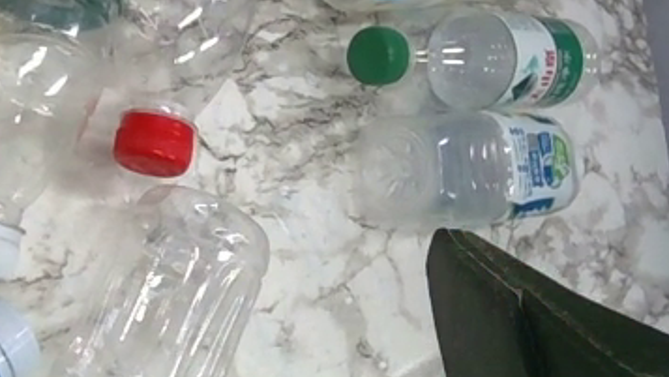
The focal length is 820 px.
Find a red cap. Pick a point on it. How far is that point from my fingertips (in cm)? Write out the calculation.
Where the fingertips would meet: pixel (194, 246), depth ≈ 14.9 cm
Red cap: pixel (152, 149), depth ≈ 32.3 cm
Ahead = object depth - fingertip depth = 32.3 - 14.9 = 17.4 cm
Right of the fingertips ≈ -2.5 cm
Down from the fingertips ≈ -1.7 cm
Total distance = √(ahead² + right² + down²) = √(17.4² + (-2.5)² + (-1.7)²) = 17.7 cm
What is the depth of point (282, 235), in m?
0.422
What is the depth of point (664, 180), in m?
0.765
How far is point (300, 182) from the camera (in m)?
0.436
